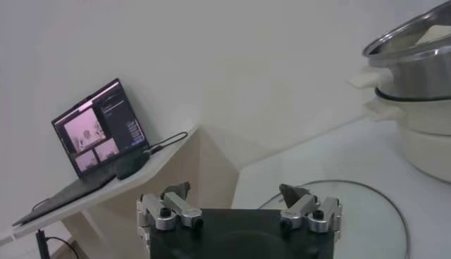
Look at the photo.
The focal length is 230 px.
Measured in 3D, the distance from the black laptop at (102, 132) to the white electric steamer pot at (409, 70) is 87.6 centimeters.
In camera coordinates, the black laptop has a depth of 83.5 centimeters.
